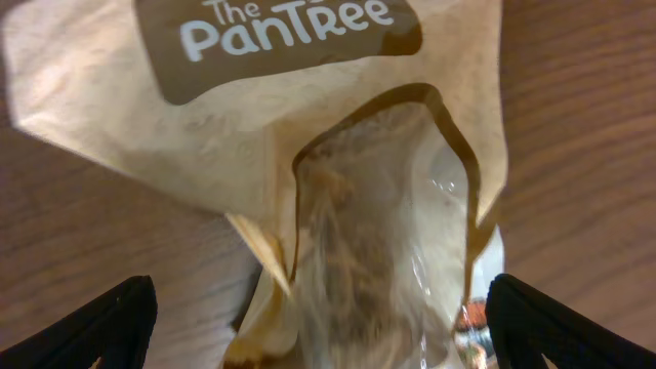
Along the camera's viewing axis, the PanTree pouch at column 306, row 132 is 11.4 cm out.
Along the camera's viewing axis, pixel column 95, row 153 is 12.5 cm out.
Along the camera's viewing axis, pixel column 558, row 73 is 12.2 cm out.
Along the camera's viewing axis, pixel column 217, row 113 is 11.2 cm out.
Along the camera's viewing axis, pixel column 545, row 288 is 13.3 cm out.
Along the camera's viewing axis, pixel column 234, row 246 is 13.4 cm out.
